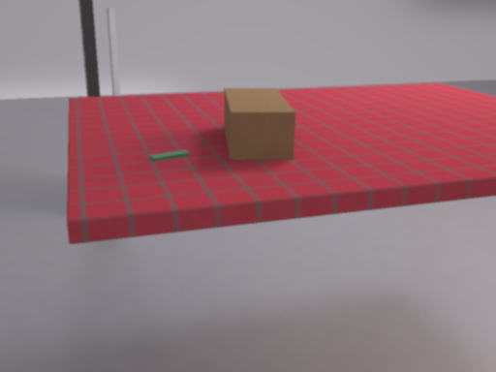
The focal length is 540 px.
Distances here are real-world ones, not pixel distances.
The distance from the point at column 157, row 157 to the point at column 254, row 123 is 15.9 cm.
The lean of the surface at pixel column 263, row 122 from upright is 0°.
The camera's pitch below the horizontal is 19°.
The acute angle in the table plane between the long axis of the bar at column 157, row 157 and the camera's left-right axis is 34°.
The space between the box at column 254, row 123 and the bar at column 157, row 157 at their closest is 6.4 cm.
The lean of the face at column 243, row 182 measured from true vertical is 90°.
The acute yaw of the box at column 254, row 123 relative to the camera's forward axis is 5°.
